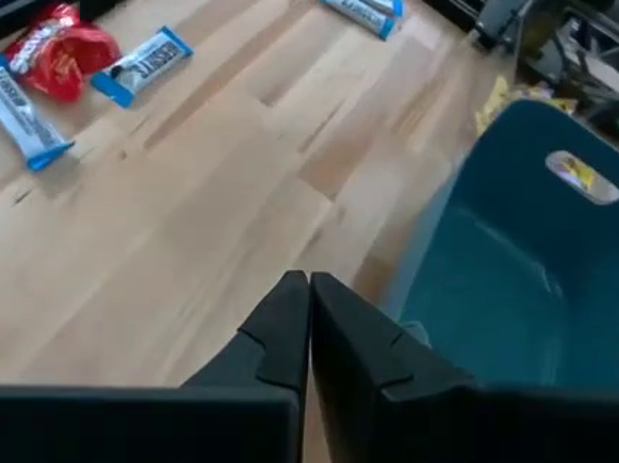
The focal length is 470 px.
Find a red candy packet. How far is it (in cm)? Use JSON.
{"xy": [64, 50], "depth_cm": 34.2}
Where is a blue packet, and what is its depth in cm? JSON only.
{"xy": [41, 144], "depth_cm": 30.4}
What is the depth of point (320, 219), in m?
0.372
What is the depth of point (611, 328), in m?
0.357
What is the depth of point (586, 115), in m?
0.588
